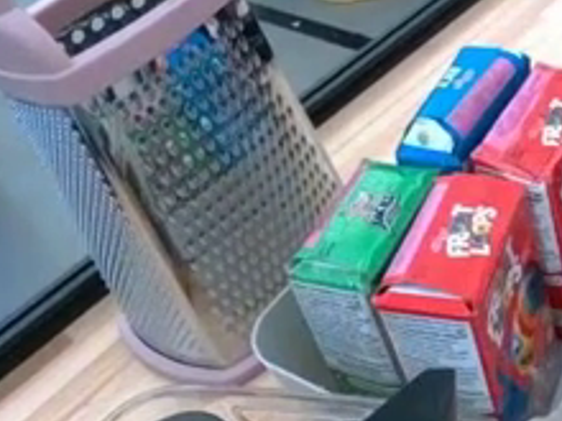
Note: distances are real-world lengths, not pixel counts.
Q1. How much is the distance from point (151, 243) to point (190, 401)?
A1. About 10.0 cm

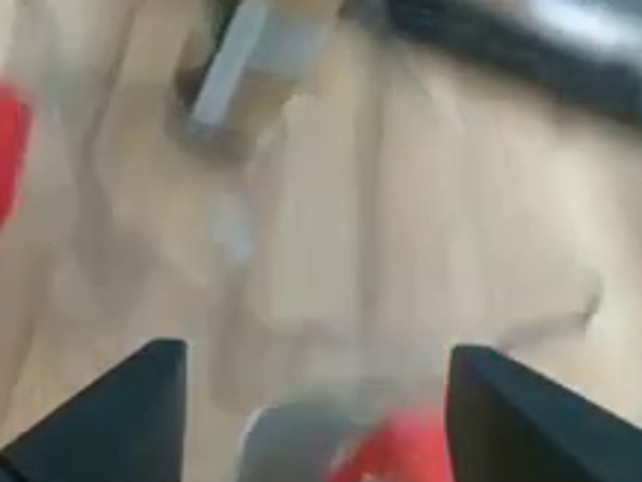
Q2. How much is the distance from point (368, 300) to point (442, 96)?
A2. About 21.2 cm

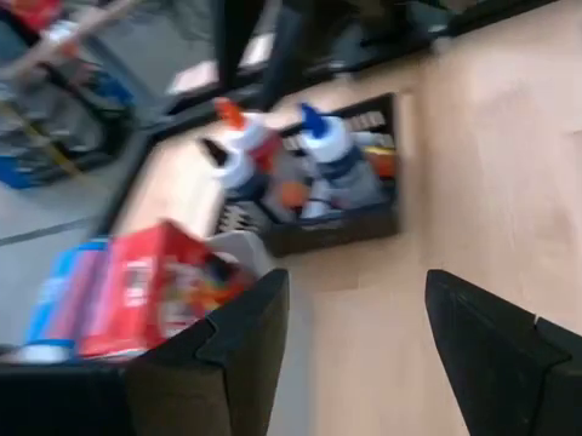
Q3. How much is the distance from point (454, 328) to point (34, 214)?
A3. About 338.8 cm

